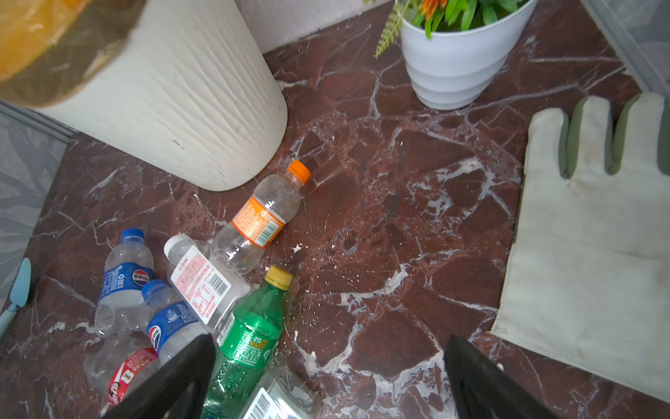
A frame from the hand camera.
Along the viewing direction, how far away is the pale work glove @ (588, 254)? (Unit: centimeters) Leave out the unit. 21.4
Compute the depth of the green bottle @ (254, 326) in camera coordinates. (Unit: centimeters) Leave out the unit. 24.8
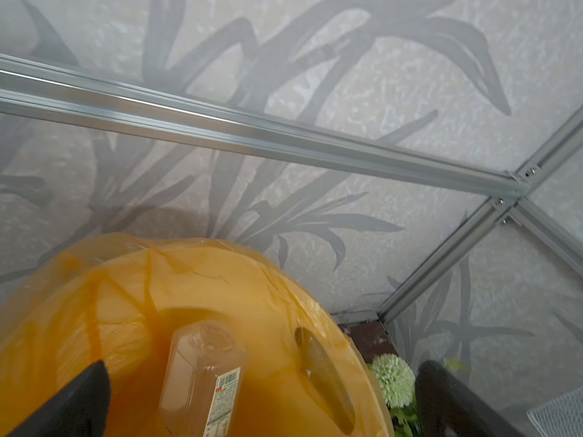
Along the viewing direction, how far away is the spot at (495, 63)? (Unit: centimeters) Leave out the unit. 38.7
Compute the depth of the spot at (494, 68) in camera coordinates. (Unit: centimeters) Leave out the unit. 39.1
